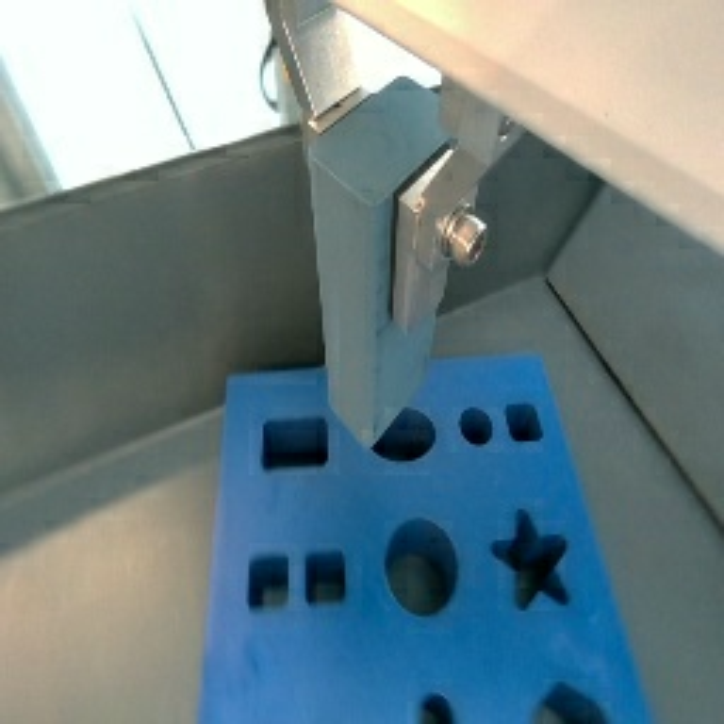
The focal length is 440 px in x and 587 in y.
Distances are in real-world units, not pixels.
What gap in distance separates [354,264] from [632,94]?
7.8cm

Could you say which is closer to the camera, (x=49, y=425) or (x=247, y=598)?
(x=247, y=598)

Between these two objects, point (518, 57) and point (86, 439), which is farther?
point (86, 439)

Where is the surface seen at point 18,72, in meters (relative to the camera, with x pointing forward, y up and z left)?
(0.300, 0.149, 0.230)

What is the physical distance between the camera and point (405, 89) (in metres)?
0.129

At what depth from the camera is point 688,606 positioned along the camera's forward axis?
294mm

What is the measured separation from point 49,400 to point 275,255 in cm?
17.4

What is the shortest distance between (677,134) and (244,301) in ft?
0.978

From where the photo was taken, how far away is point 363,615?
0.795ft

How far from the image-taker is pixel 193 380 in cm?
34.2

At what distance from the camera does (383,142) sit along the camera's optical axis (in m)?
0.120

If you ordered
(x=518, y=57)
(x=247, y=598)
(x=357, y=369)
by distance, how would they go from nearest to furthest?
1. (x=518, y=57)
2. (x=357, y=369)
3. (x=247, y=598)

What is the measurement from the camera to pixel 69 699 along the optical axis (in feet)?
0.871

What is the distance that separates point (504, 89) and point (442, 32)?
14 mm

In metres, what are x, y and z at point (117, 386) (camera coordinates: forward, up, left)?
(0.319, -0.013, 0.172)

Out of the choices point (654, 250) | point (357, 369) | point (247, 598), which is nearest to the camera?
point (357, 369)

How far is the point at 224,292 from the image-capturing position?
32.2cm

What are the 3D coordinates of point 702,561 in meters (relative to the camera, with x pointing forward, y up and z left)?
(0.308, -0.106, -0.246)

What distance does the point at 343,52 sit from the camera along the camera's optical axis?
0.118m

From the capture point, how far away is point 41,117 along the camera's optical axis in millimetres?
316

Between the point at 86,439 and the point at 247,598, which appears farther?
the point at 86,439

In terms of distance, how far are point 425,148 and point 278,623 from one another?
0.203 metres

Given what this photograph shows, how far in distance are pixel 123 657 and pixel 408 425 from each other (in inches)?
8.50
